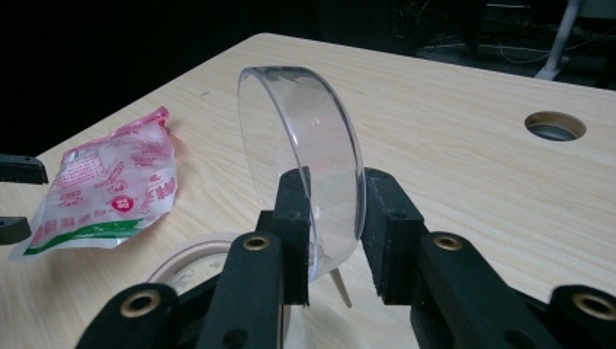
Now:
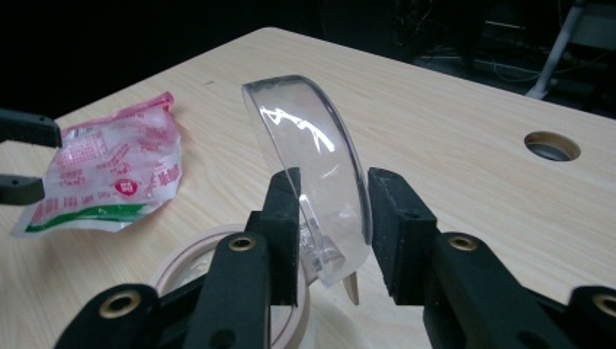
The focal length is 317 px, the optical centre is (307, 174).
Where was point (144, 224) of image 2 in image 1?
[142, 239]
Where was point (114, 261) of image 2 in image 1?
[114, 277]
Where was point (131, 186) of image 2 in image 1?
[127, 203]
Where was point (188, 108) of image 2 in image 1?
[183, 120]
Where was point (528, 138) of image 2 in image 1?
[529, 120]
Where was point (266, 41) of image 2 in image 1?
[261, 47]
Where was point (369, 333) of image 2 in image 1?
[367, 335]
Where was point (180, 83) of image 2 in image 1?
[176, 96]
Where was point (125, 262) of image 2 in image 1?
[125, 278]
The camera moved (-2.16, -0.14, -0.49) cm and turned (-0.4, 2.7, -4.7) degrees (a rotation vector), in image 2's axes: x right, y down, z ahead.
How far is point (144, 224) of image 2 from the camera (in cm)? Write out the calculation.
In image 1: (142, 239)
Lens distortion: small
Without the rotation = (142, 239) rotated by (0.4, -2.7, 4.7) degrees = (118, 224)
Disparity in x = 118 - 144 = -26 px
Pixels from centre = 118 - 307 = -189 px
Depth = (focal length · move right - pixels from centre · move ahead) / disparity = (317 · (-2.16) - (-189) · (-0.49)) / (-26) = (-684.72 - 92.61) / (-26) = -777.33 / (-26) = 29.9 cm
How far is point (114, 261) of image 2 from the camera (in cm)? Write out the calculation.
In image 1: (114, 277)
Lens distortion: small
Without the rotation = (114, 277) rotated by (0.4, -2.7, 4.7) degrees = (85, 261)
Disparity in x = 85 - 114 = -29 px
Pixels from centre = 85 - 307 = -222 px
Depth = (focal length · move right - pixels from centre · move ahead) / disparity = (317 · (-2.16) - (-222) · (-0.49)) / (-29) = (-684.72 - 108.78) / (-29) = -793.5 / (-29) = 27.4 cm
